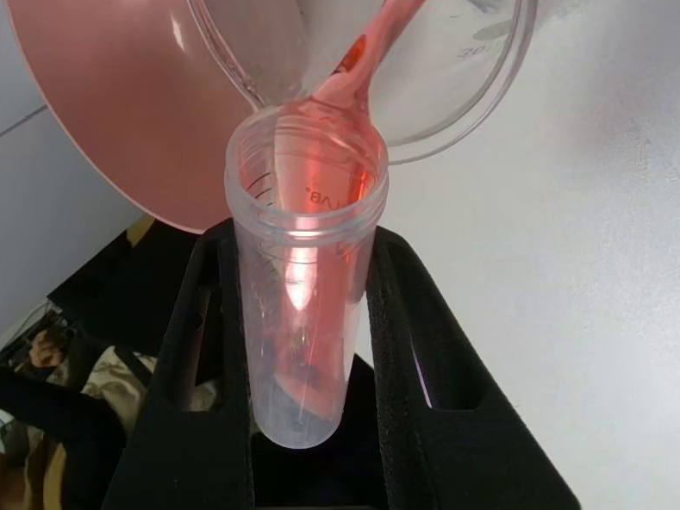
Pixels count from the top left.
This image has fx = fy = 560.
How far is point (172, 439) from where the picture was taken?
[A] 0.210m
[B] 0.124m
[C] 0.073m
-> [C]
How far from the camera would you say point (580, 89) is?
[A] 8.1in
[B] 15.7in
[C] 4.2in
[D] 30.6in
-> [A]
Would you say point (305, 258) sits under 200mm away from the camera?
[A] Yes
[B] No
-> [A]
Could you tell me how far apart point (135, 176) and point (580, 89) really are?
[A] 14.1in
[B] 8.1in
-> [B]
